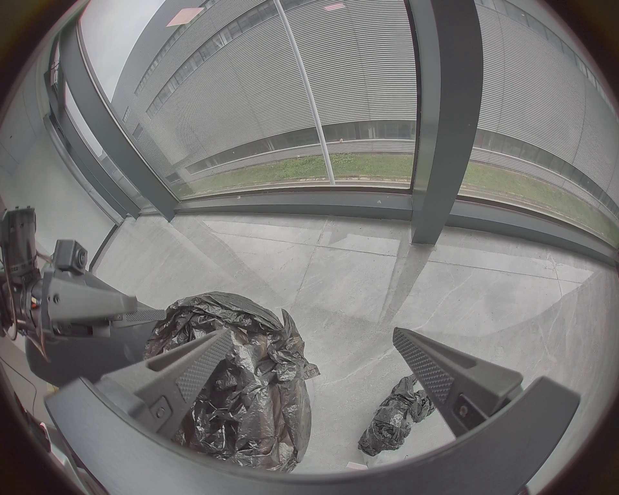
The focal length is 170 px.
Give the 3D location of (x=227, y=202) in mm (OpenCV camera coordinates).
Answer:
(-371, -208, 704)

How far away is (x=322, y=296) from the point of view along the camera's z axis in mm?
379

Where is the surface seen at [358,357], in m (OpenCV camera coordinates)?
(0.098, 0.213, 0.284)

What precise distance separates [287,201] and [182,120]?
516 millimetres

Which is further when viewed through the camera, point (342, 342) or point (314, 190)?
point (314, 190)

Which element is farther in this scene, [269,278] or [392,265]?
[269,278]

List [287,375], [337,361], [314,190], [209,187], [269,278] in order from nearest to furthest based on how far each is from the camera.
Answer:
[287,375] < [337,361] < [269,278] < [314,190] < [209,187]

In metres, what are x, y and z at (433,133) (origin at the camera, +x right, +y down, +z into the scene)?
(0.191, -0.176, 0.185)

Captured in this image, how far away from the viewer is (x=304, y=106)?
0.34m

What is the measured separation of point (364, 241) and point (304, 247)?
166mm

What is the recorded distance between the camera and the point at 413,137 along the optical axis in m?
0.31

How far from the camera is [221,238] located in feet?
2.05

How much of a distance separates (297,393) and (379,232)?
1.328 ft

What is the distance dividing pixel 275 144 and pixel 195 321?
508 mm

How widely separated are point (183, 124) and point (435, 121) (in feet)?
2.50

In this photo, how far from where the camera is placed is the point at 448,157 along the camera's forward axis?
18.8cm

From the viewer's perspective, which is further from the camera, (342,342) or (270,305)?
(270,305)

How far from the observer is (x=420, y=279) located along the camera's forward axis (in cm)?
32.2

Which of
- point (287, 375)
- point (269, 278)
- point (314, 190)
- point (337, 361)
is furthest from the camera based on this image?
point (314, 190)

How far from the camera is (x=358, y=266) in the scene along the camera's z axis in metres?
0.39

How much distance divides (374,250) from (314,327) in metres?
0.23

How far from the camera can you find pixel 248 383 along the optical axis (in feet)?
0.37

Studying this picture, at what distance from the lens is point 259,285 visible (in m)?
0.45
